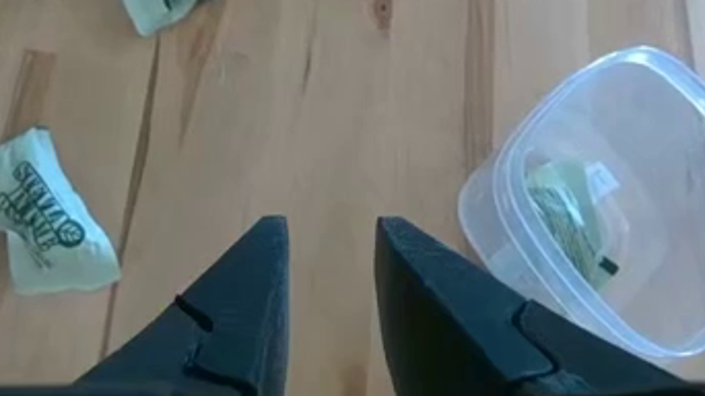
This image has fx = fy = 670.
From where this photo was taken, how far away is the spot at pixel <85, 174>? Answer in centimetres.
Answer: Looks like 21.1 cm.
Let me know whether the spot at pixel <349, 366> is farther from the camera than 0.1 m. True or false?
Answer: True.
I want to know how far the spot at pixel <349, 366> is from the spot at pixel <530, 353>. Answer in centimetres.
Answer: My estimate is 16.2 cm.
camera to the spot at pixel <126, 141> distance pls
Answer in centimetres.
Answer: Around 21.7 cm.
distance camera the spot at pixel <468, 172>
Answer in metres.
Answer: It's about 0.255 m away.
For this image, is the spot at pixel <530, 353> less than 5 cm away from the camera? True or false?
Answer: False.
